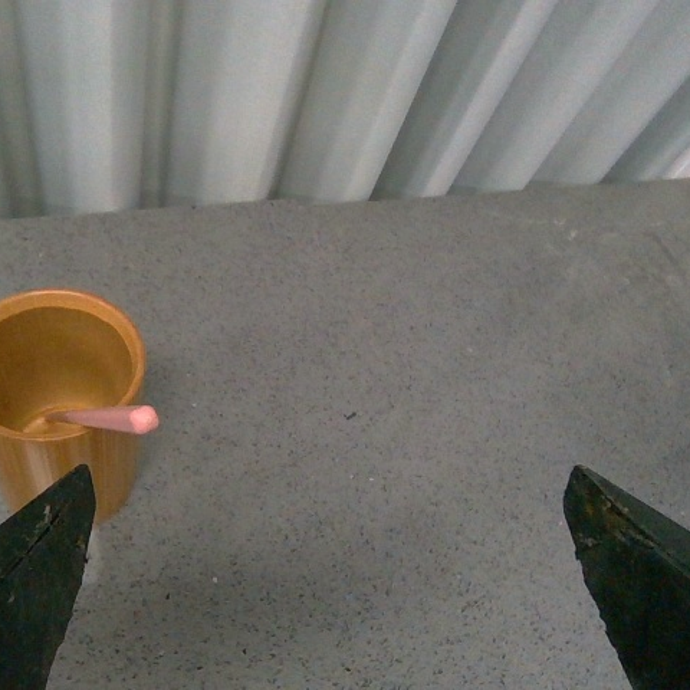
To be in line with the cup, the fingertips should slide 0.13 m left.
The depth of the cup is 0.30 m.
